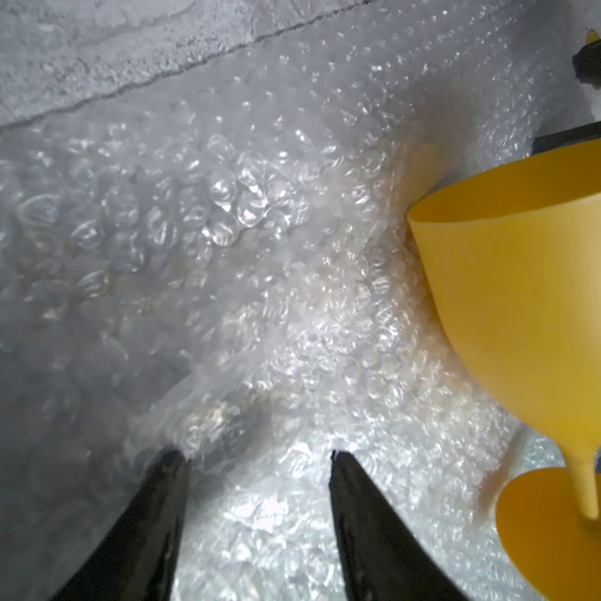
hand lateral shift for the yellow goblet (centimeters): 9 to the right
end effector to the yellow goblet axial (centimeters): 3
